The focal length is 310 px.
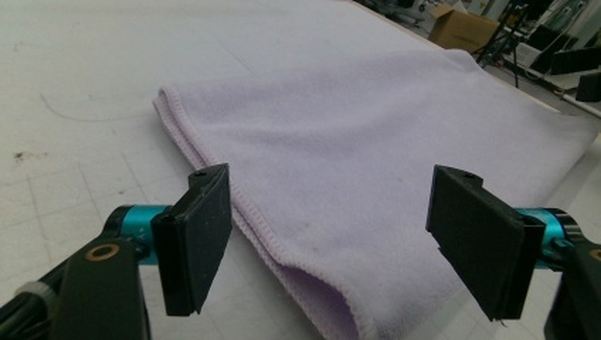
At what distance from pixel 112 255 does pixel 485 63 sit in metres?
3.06

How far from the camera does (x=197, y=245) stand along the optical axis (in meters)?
0.07

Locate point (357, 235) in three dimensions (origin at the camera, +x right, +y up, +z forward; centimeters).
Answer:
(2.9, -3.4, 15.6)

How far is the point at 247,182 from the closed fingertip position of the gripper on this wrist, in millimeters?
53

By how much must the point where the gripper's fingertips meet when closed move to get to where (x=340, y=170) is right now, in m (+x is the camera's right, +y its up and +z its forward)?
(0.015, 0.007, 0.077)

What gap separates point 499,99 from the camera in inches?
13.59

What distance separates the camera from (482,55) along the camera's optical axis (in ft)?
8.01

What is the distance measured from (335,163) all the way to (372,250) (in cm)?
6.2

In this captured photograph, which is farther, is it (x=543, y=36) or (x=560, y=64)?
(x=543, y=36)

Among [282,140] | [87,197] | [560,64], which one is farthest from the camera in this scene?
[560,64]

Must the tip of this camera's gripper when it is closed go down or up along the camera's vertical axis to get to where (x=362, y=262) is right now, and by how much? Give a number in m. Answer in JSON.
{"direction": "down", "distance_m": 0.034}

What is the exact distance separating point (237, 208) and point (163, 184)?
44mm

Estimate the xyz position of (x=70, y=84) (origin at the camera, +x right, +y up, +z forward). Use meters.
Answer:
(-0.147, 0.055, 0.195)

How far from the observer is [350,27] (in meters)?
0.43

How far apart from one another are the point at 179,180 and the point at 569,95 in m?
3.38

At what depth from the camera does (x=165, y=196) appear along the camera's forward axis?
15.0cm

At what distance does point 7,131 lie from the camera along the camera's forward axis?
0.16 metres

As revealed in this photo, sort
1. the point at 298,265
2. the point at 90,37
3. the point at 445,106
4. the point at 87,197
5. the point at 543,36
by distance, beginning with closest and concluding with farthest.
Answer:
the point at 298,265 < the point at 87,197 < the point at 90,37 < the point at 445,106 < the point at 543,36

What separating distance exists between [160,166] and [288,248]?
0.09 metres

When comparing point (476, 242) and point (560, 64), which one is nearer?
point (476, 242)

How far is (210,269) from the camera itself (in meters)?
0.08

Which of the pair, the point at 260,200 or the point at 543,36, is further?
the point at 543,36

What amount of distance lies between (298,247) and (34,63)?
215mm

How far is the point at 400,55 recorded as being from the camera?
304 mm

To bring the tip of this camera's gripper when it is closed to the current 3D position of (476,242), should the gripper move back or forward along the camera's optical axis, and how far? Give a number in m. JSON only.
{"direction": "back", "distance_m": 0.034}

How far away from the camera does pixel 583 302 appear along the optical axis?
55 mm

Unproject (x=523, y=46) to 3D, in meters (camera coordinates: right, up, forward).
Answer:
(1.903, 1.059, 2.603)
